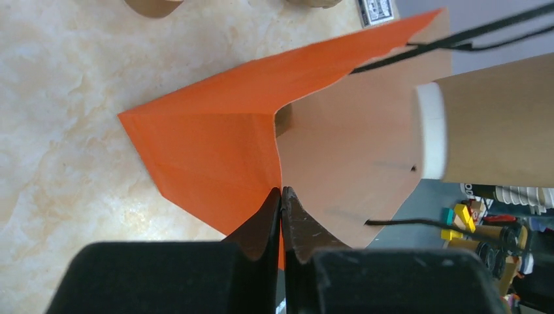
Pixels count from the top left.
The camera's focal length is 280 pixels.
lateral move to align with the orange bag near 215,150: left by 4.2 cm
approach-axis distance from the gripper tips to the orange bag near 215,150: 3.7 cm
